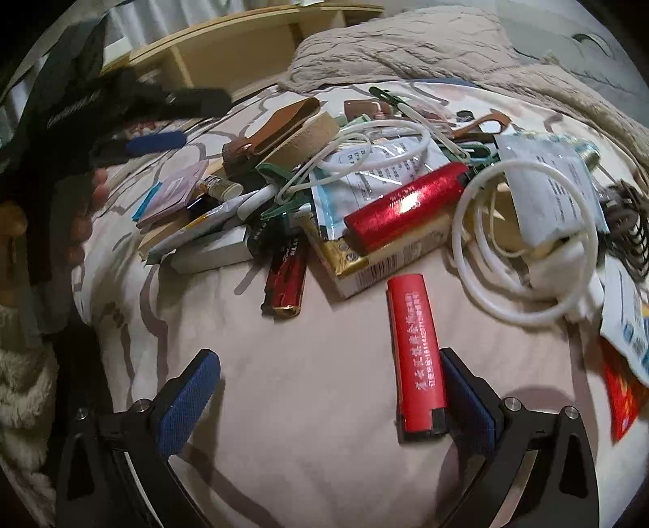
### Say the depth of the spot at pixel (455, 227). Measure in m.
0.120 m

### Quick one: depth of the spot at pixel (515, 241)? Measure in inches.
4.4 in

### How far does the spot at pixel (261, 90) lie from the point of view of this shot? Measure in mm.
606 mm

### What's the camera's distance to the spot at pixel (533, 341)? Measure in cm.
8.9 cm

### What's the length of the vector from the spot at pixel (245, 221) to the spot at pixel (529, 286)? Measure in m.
0.182 m

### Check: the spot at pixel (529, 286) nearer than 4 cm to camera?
no

